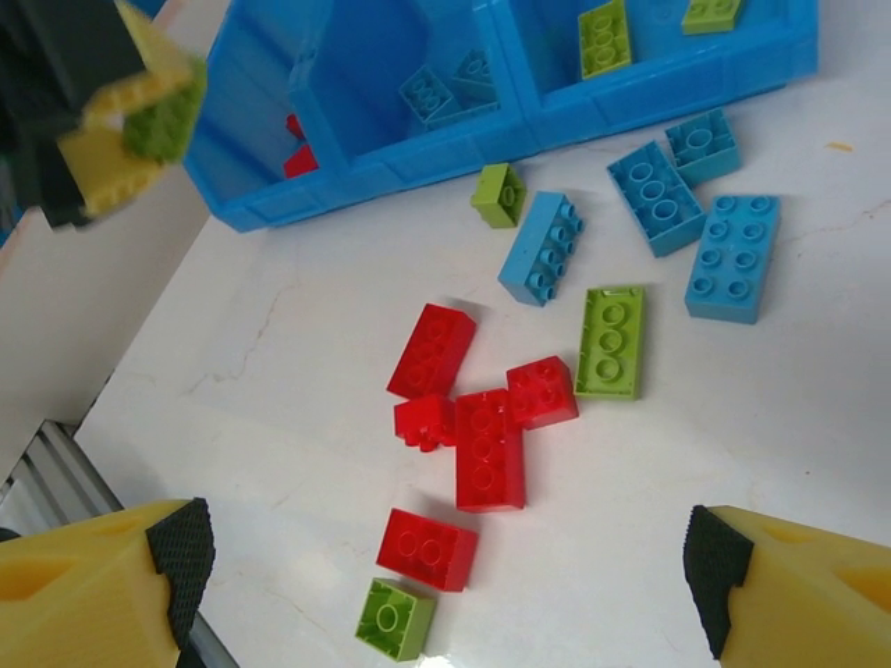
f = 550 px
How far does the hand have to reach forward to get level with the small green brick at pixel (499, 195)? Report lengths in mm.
About 288mm.
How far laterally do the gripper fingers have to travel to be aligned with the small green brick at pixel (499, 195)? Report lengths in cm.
Right 3.2cm.
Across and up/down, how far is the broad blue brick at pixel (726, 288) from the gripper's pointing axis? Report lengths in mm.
Right 134mm, then down 27mm.
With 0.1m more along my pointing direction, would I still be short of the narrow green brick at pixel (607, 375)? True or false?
True.
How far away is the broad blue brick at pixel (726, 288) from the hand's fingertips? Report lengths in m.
About 0.225m.
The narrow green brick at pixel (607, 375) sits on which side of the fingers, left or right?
Right.
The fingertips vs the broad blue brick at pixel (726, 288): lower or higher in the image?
Lower.
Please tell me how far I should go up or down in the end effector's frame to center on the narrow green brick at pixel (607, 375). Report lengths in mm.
Down 79mm.
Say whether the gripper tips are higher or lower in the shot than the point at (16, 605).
Higher.
